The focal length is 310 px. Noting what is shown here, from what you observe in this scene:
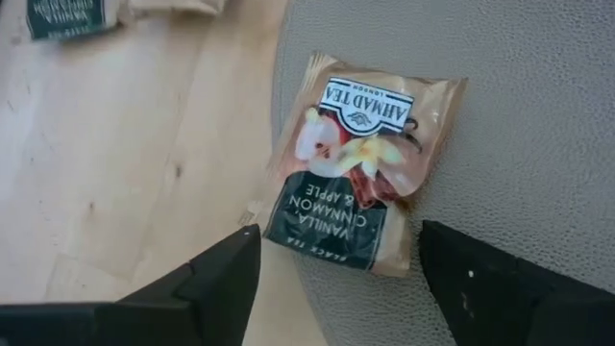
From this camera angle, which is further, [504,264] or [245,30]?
[245,30]

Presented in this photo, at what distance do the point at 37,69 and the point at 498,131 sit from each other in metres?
0.230

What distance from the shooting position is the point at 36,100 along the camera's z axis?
0.168 meters

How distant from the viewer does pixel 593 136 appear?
98 mm

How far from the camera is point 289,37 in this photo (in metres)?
0.132

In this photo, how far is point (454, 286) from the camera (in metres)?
0.085

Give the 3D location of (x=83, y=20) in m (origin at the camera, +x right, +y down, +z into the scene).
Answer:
(-0.116, -0.080, 0.158)

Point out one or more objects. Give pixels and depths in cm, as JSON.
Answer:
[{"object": "grey-white tea sachet", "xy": [360, 158], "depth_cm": 9.8}]

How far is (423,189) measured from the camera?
0.355 feet

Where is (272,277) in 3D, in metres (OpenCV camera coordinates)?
(-0.014, 0.038, 0.117)

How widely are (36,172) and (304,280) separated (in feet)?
0.497

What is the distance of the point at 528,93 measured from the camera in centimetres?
10.5

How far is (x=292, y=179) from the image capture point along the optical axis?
0.341ft

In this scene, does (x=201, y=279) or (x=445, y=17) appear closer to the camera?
(x=201, y=279)

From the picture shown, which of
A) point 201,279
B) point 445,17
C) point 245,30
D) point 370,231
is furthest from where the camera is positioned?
point 245,30

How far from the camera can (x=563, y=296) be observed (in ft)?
0.184

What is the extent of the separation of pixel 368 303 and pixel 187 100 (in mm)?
115

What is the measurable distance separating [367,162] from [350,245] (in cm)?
2.6
